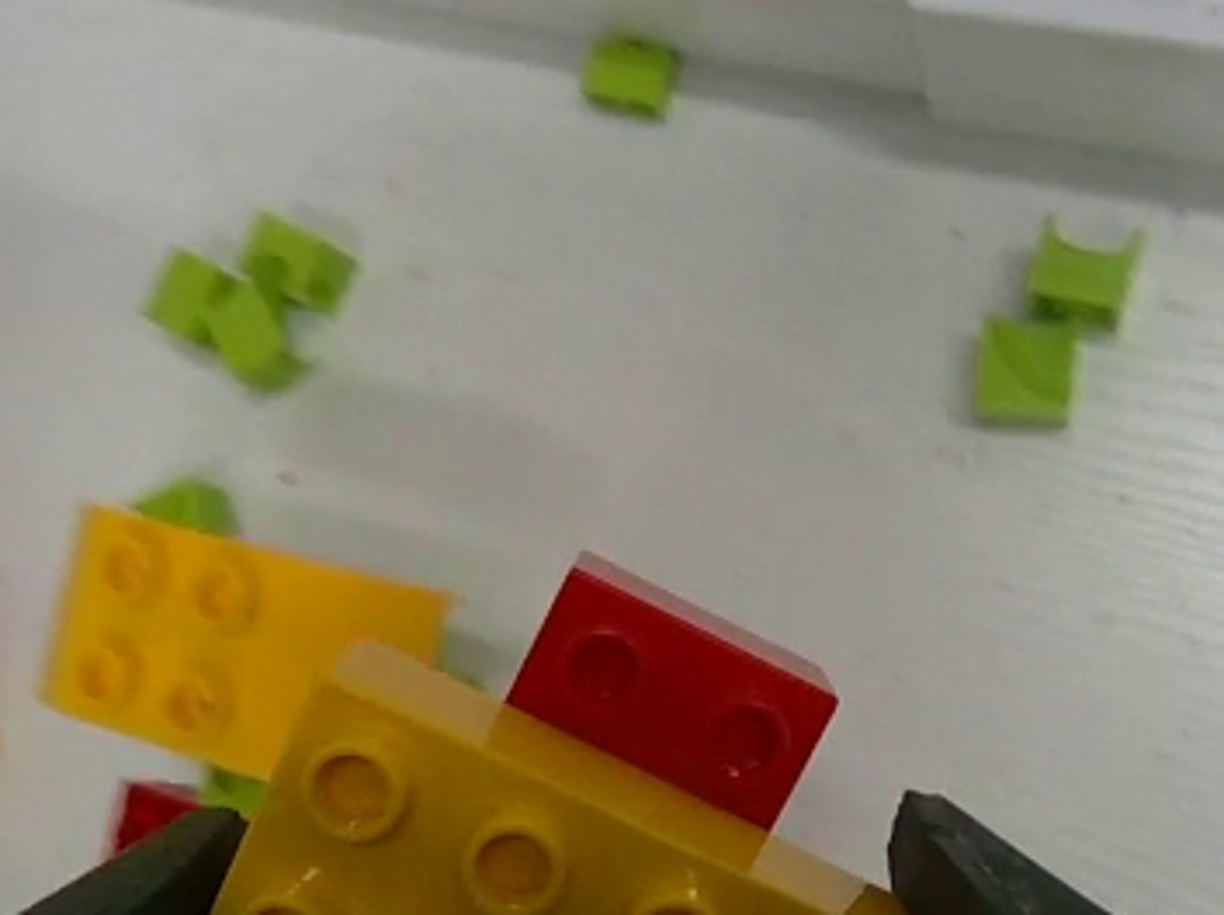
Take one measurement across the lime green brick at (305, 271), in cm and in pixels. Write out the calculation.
True size ≈ 2.0 cm
Edge pixels: (248, 243), (345, 291)
Size in the image = √((345 − 248)² + (291 − 243)²) = 108 px
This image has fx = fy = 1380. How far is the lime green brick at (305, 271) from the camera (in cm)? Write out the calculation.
Distance from the camera = focal length × true size ÷ size in the image = 1380 × 2.0 ÷ 108 = 25.6 cm
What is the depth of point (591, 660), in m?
0.140
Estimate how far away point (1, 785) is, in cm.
30.0
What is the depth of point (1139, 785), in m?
0.227
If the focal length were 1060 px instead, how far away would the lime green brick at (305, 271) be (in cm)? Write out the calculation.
Distance from the camera = focal length × true size ÷ size in the image = 1060 × 2.0 ÷ 108 = 19.6 cm
